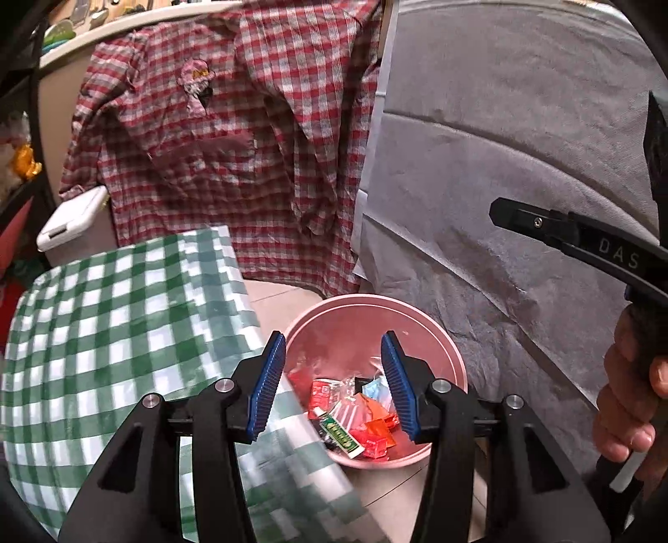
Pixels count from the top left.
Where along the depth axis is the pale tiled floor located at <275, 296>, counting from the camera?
0.732 m

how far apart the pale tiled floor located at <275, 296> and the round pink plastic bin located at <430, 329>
0.488 m

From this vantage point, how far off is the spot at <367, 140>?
0.420 m

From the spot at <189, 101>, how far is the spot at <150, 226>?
0.394 m

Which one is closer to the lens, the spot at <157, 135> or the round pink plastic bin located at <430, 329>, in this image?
the round pink plastic bin located at <430, 329>

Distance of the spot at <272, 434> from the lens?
0.188 m

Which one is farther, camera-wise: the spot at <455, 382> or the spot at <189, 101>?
the spot at <189, 101>

